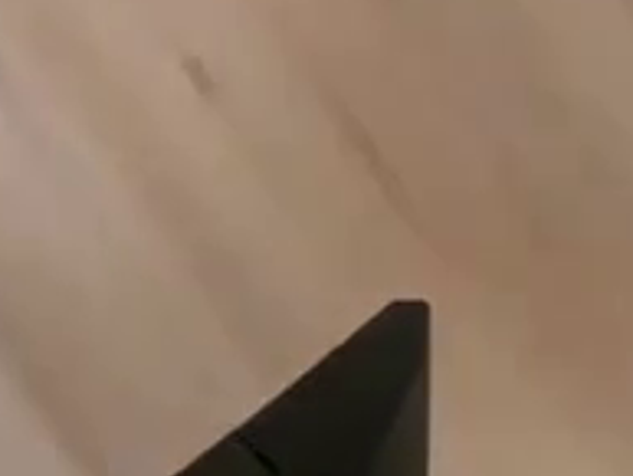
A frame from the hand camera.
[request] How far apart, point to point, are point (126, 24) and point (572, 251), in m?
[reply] 0.07 meters
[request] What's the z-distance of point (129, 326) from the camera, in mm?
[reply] 144 millimeters
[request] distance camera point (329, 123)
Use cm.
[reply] 14 centimeters
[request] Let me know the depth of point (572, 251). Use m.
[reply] 0.14 meters
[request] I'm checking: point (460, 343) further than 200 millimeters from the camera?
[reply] no
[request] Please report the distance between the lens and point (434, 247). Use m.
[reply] 0.14 meters
